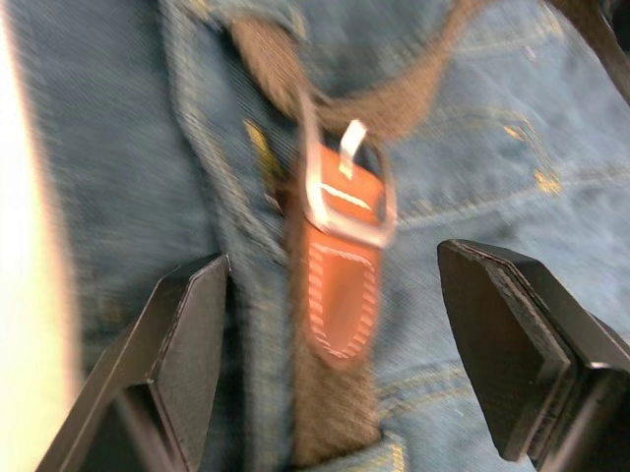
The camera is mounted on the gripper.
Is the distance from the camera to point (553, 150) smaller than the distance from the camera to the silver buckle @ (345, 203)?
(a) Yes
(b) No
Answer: b
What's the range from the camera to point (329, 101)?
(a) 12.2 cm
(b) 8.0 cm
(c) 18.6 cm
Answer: a
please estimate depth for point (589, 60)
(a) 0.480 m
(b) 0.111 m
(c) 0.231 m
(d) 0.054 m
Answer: c
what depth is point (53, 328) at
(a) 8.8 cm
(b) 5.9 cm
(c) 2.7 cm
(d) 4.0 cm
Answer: a
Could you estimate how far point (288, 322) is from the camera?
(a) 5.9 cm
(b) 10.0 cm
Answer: b
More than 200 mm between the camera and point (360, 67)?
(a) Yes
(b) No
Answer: b
